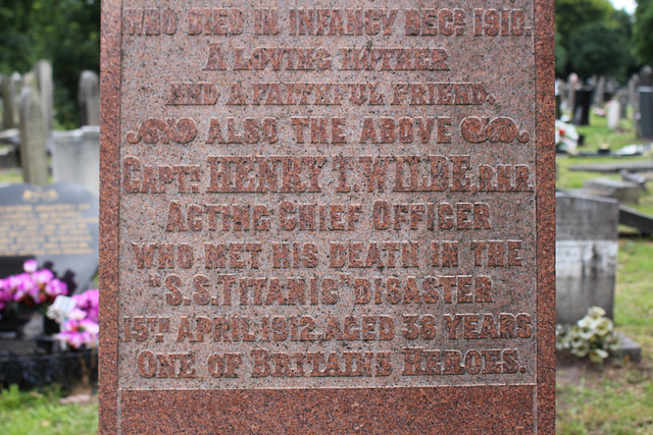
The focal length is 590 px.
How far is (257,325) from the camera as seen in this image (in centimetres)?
251

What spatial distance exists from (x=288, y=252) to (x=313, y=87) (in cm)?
70

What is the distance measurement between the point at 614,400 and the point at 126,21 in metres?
4.12

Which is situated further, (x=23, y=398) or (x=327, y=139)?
(x=23, y=398)

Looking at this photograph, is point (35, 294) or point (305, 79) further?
point (35, 294)

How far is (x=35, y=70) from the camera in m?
15.4

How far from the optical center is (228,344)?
2.51 m

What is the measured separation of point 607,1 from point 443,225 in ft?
211

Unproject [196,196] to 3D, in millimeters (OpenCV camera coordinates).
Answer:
(-545, -90, 2480)

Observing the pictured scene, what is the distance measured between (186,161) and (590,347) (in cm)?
410

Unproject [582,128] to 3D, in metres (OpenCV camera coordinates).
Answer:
(8.51, -2.95, 19.69)

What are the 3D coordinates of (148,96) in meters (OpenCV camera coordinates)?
(-0.74, -0.50, 2.46)

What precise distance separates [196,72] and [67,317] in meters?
3.11

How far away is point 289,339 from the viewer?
2518 millimetres

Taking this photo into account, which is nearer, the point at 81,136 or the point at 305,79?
the point at 305,79

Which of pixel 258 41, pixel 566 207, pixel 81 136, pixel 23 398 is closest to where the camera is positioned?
pixel 258 41

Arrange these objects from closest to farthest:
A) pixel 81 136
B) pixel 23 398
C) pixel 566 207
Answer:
pixel 23 398, pixel 566 207, pixel 81 136

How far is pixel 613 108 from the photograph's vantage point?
20.6 meters

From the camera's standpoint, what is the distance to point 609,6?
187 feet

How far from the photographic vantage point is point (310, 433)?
252cm

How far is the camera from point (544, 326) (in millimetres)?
2525

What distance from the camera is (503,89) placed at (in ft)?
8.17

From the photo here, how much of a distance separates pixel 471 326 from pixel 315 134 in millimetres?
1053
